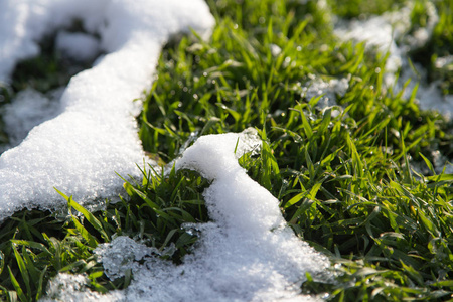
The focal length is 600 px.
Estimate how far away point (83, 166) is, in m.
0.667
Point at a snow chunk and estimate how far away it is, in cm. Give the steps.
Position in the image: (74, 45)
Edges: (56, 39), (99, 51)
Apparent size = √((99 - 56)² + (51 - 39)²) = 45 px
Actual size ≈ 6.5 cm
Distance = focal length × actual size / apparent size = 600 × 6.5 / 45 = 86.7 cm
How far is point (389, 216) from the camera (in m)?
0.631
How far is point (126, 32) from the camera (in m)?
0.836
